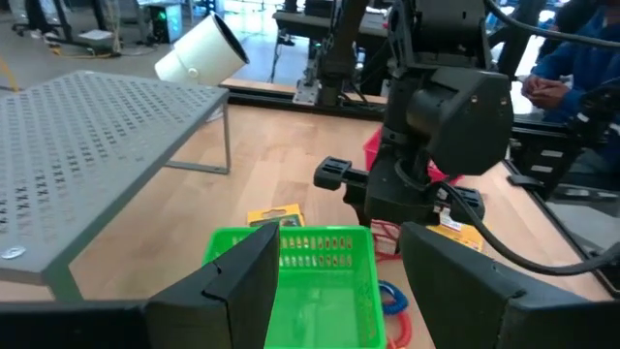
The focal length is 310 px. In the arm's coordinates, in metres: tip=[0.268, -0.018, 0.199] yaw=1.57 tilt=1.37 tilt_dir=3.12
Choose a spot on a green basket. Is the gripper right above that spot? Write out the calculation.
Green basket: pixel (325, 290)
Spot straight below the gripper: below the image
Offset right in the image ~ 0.022 m
Offset up in the image ~ 0.127 m
Image right, in the arm's axes = (cos(yaw), sin(yaw)) = (cos(1.57), sin(1.57)) = (0.001, 1.000)
Image up, in the arm's axes = (-sin(yaw), cos(yaw)) = (-1.000, 0.001)
Move = offset right * image right + offset up * image up = 0.022 * (0.001, 1.000) + 0.127 * (-1.000, 0.001) = (-0.127, 0.022) m
Goal = tip + move = (0.268, -0.018) + (-0.127, 0.022) = (0.141, 0.004) m
Distance to move = sqrt((-0.127)**2 + 0.022**2) = 0.129 m
Lined up (within 0.02 m)? 0.129 >= 0.02, so no
